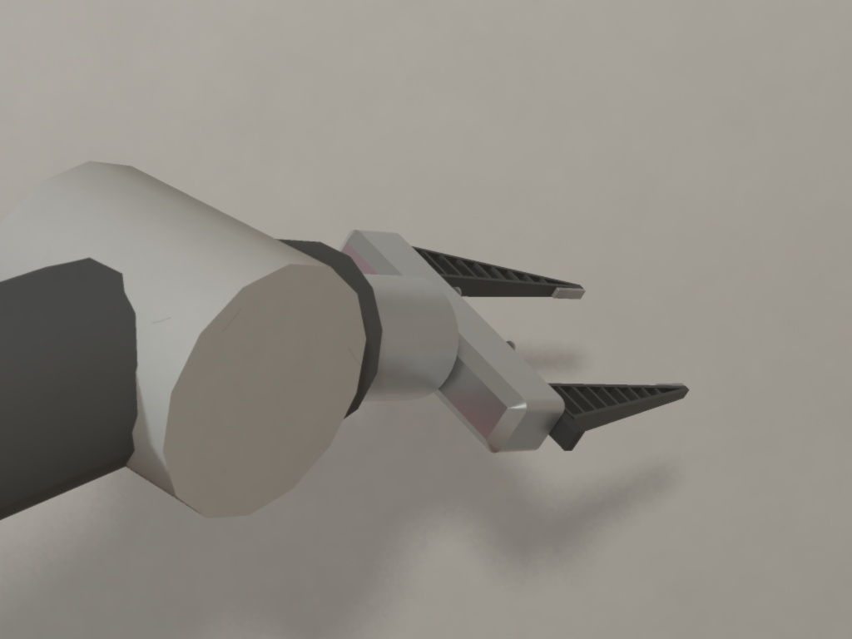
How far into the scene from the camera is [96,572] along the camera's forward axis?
1169mm

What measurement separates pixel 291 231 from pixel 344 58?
0.101m

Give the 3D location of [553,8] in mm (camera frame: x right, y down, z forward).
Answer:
(62, -152, 1007)

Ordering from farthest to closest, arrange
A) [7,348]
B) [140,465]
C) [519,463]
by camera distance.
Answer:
[519,463] > [140,465] > [7,348]

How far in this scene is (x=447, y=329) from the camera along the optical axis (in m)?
0.763

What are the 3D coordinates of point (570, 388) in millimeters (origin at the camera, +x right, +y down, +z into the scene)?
(57, 27, 814)

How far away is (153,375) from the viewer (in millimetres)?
626

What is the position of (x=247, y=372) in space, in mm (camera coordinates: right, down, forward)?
(-56, 17, 644)

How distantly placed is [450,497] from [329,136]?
0.237 m

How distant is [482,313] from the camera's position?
109.7 centimetres

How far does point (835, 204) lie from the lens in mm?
1077

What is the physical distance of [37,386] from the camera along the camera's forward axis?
604 millimetres

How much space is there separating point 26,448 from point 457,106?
0.473 meters

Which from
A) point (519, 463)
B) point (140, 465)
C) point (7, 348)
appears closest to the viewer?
point (7, 348)

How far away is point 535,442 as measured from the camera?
779 millimetres

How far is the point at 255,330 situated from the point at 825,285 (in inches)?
21.07

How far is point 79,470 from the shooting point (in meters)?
0.626

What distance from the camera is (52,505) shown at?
1143 millimetres

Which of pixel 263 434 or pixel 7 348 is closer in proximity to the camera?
pixel 7 348

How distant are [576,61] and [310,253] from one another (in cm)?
34.8

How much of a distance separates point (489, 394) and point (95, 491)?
1.427 feet
